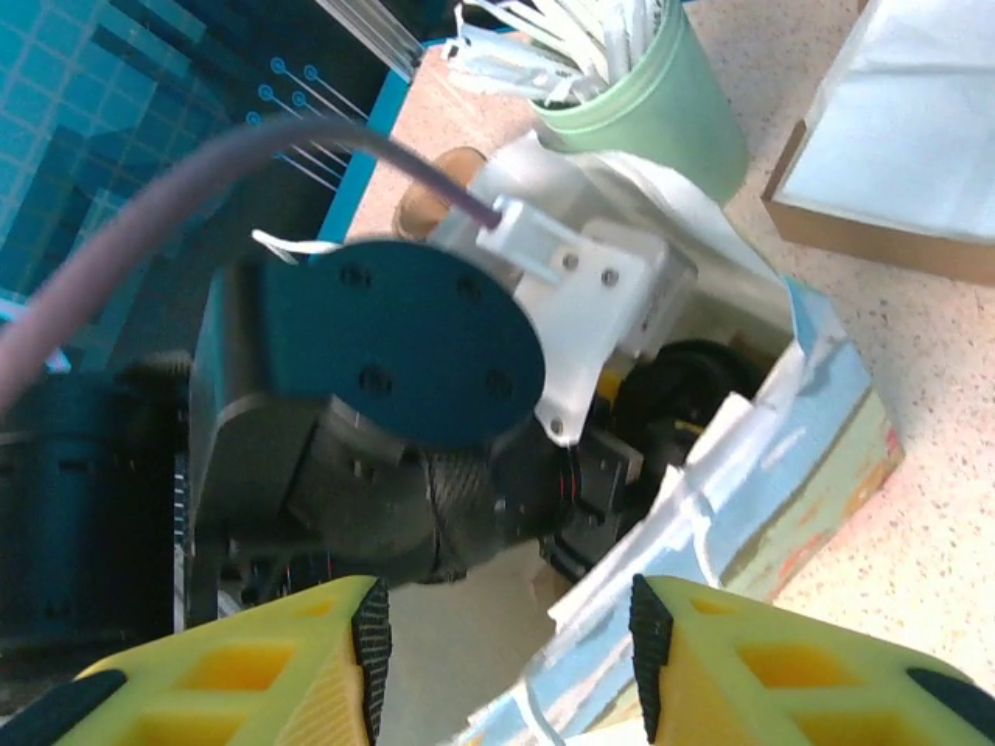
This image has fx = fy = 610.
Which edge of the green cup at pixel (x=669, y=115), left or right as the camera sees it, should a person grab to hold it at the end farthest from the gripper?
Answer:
right
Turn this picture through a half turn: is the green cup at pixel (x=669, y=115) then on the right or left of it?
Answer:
left
